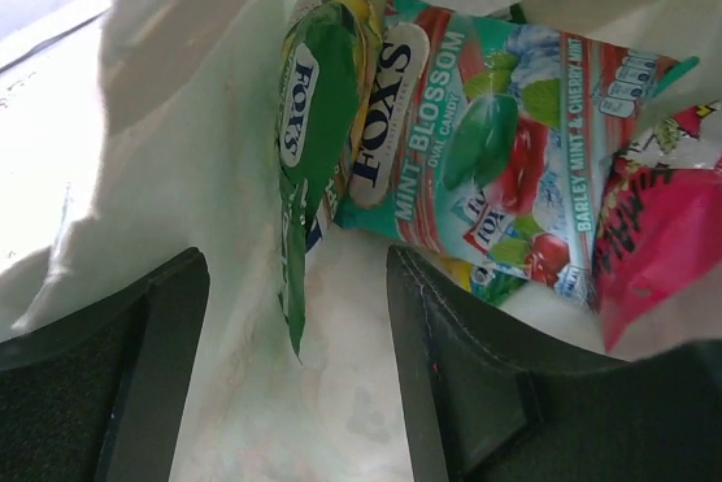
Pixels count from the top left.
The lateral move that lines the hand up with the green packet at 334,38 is 1.3 centimeters to the right.
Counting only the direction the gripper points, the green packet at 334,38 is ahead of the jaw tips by 7.7 centimeters.
